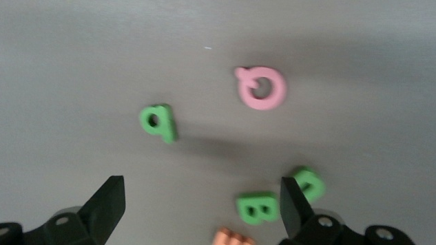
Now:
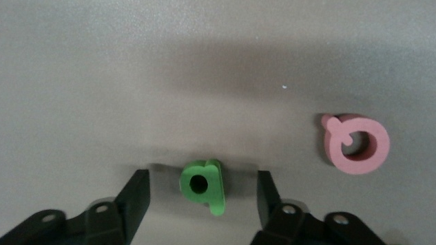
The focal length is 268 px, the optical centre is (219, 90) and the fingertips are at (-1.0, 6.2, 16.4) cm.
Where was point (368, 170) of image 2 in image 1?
[271, 106]
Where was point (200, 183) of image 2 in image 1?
[154, 119]
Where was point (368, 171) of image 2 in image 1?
[270, 107]
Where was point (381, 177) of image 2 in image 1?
[279, 110]
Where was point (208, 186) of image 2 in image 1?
[160, 121]
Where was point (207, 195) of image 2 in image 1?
[160, 128]
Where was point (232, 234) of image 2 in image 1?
[183, 158]
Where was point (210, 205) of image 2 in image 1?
[163, 135]
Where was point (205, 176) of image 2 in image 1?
[158, 114]
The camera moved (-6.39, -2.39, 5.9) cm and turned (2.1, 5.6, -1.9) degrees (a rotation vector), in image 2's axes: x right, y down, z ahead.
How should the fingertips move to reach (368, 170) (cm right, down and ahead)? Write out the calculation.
Same point in image 1: (271, 106)
Lens distortion: small
Corrected for the turn = (271, 106) rotated by (-2.1, -5.6, 1.9) degrees = (244, 117)
Parallax in x = 244 - 368 = -124 px
Pixels from centre = 244 - 219 = 25 px
Depth = (focal length * move right - pixels from centre * move ahead) / parallax = (268 * (-6.39) - 25 * 5.9) / (-124) = (-1712.52 - 147.5) / (-124) = -1860.02 / (-124) = 15.0 cm
Right of the camera: about 8.5 cm
Down from the camera: about 4.5 cm
From the fingertips = (right, down, depth) - fingertips = (8.5, 4.5, 15.0) - (-1.0, 6.2, 16.4) = (9.5, -1.7, -1.4) cm
Between the fingers? no
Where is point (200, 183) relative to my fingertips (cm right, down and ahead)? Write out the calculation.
Same point in image 1: (154, 119)
Lens distortion: small
Corrected for the turn = (154, 119) rotated by (-2.1, -5.6, 1.9) degrees = (124, 127)
Parallax in x = 124 - 200 = -76 px
Pixels from centre = 124 - 219 = -95 px
Depth = (focal length * move right - pixels from centre * move ahead) / parallax = (268 * (-6.39) - (-95) * 5.9) / (-76) = (-1712.52 - (-560.5)) / (-76) = -1152.02 / (-76) = 15.2 cm
Right of the camera = (x - centre x) * depth / focal length = (200 - 219) * 15.2 / 268 = -1.1 cm
Down from the camera = (y - centre y) * depth / focal length = (183 - 90) * 15.2 / 268 = 5.3 cm
From the fingertips = (right, down, depth) - fingertips = (-1.1, 5.3, 15.2) - (-1.0, 6.2, 16.4) = (-0.1, -0.9, -1.2) cm
Between the fingers? maybe
